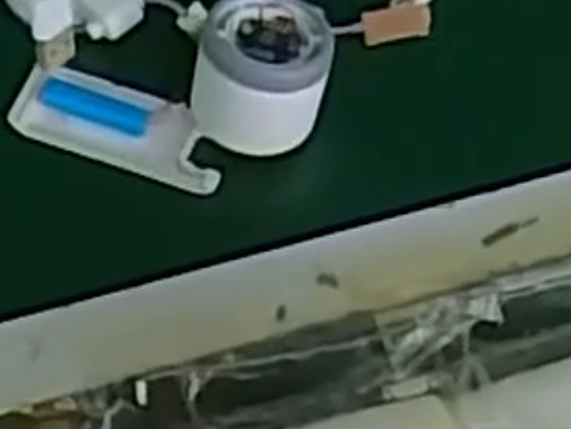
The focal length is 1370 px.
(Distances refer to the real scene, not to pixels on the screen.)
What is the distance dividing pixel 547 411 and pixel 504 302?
5.5cm

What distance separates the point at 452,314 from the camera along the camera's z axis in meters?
0.598

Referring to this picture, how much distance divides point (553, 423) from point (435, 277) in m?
0.084

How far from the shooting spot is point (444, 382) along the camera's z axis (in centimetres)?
57.9

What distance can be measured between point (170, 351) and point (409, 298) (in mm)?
108

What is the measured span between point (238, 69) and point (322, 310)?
0.112 meters

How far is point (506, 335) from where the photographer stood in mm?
591

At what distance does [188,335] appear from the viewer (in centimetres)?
59.7

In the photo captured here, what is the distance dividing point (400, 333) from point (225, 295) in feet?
0.259

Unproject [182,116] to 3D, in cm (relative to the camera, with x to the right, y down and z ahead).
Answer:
(-4.8, -4.5, 63.7)

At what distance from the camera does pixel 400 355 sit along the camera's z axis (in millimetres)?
589

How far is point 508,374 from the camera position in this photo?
57.8 cm

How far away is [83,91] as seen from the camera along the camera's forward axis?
25.43 inches

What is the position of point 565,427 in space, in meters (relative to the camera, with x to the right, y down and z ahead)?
(0.117, 0.089, 0.566)

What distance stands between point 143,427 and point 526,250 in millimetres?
186

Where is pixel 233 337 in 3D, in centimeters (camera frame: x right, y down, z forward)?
(-2.3, 5.4, 59.8)

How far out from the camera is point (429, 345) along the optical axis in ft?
1.937

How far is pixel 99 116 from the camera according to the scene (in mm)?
640
